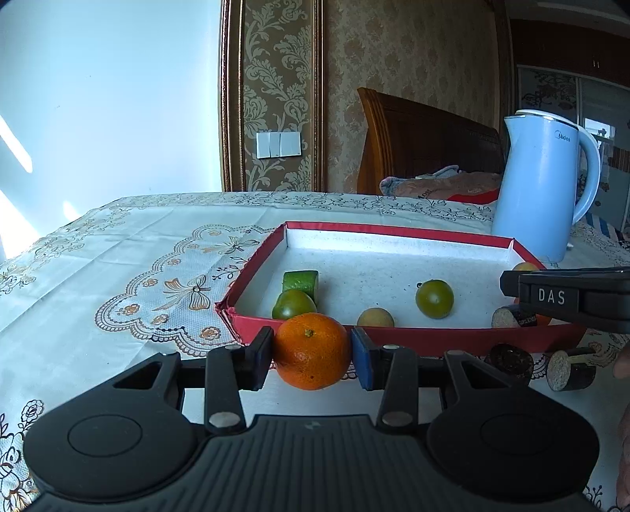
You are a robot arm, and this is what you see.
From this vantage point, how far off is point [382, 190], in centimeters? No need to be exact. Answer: The camera is 117 cm from point [382, 190].
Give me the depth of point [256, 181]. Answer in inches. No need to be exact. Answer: 38 in or so.
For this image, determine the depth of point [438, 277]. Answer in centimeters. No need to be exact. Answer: Depth: 31 cm.
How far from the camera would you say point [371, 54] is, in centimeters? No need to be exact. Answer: Depth: 111 cm.
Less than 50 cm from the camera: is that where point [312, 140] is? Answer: no
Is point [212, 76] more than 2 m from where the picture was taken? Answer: no
